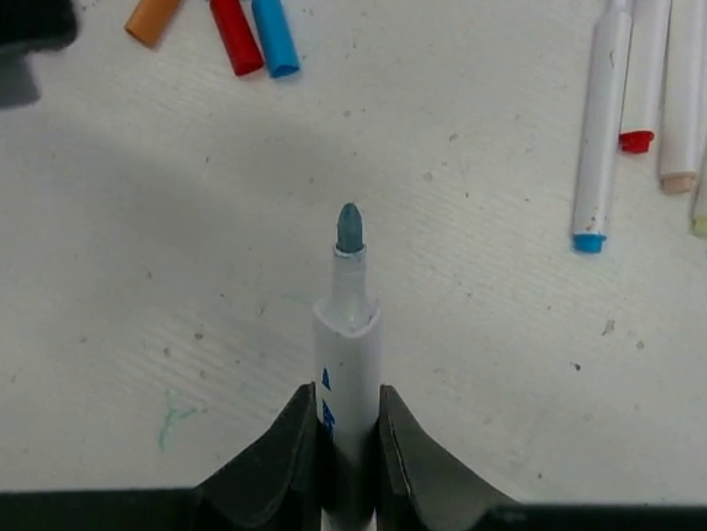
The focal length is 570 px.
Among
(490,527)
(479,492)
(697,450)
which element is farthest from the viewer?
(697,450)

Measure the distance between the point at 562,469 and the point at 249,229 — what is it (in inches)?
6.50

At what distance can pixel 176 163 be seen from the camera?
0.793 ft

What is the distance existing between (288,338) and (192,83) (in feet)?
0.370

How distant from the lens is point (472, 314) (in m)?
0.236

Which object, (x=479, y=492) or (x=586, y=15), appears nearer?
(x=479, y=492)

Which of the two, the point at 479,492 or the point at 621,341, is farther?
the point at 621,341

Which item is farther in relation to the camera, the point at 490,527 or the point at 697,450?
the point at 697,450

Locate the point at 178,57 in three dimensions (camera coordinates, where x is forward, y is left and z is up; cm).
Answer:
(24.2, 7.3, 8.6)

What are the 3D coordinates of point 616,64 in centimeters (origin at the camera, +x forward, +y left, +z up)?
(22.6, -10.2, 7.8)

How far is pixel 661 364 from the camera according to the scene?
0.233 meters

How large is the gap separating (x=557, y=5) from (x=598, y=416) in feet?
0.554

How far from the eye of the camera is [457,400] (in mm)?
236

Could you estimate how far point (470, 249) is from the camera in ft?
0.776

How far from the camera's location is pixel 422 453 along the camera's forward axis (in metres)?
0.097

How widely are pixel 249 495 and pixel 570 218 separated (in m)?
0.195

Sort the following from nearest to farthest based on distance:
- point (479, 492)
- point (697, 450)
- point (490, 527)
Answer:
point (490, 527), point (479, 492), point (697, 450)

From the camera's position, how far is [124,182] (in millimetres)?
243

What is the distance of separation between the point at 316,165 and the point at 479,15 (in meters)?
0.089

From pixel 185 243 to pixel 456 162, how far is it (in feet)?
0.384

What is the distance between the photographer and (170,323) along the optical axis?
241mm

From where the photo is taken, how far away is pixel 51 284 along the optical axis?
24.4cm

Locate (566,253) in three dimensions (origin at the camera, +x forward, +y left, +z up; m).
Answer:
(0.235, -0.087, 0.005)
